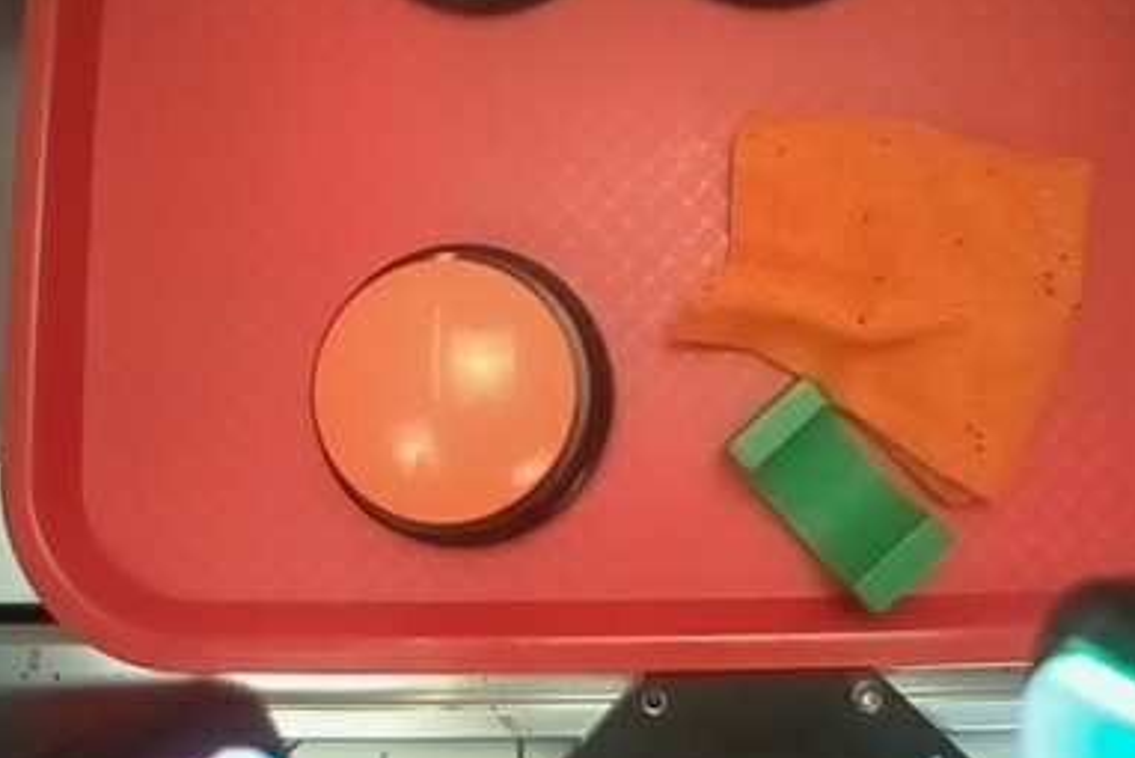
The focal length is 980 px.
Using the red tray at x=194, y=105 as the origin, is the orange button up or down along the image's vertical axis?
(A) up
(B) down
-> (B)
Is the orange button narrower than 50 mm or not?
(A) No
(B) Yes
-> (A)
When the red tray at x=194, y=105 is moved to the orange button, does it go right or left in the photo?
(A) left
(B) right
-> (B)
